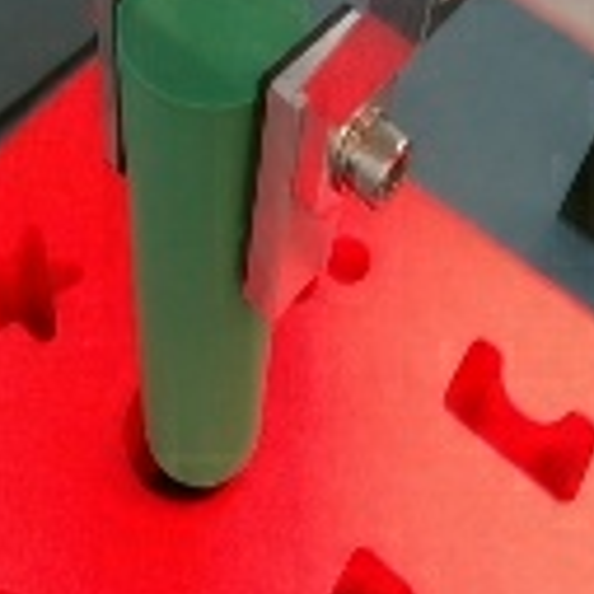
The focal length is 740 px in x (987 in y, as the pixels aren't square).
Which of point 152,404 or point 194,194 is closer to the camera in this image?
point 194,194

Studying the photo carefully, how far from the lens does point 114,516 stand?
0.195 metres

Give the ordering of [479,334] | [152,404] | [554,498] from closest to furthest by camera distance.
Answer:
1. [152,404]
2. [554,498]
3. [479,334]

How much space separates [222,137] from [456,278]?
0.153 m

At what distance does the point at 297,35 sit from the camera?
0.413ft

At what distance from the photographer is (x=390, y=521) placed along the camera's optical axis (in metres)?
0.210

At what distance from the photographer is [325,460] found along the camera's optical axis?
21.5 centimetres

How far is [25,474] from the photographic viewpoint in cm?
19.6

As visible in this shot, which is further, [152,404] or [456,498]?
[456,498]

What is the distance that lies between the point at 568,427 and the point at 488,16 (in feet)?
0.758

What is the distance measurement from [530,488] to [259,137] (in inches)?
5.43

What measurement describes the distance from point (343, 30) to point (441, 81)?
279mm

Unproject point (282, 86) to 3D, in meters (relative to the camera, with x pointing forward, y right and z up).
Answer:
(0.112, -0.002, 0.024)

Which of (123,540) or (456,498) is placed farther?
(456,498)

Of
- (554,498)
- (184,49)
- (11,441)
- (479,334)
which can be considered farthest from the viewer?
(479,334)

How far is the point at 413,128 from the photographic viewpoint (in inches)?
14.49

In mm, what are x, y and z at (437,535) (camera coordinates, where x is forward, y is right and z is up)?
(210, 38, -50)

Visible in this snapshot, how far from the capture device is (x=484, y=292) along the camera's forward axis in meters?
0.256

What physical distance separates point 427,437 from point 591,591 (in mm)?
52

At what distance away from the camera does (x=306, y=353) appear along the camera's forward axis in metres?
0.232

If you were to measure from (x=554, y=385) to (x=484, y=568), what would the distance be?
0.184 ft

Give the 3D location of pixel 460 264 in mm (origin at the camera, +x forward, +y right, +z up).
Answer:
(260, 54, 8)

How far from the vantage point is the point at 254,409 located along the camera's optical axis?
181 mm
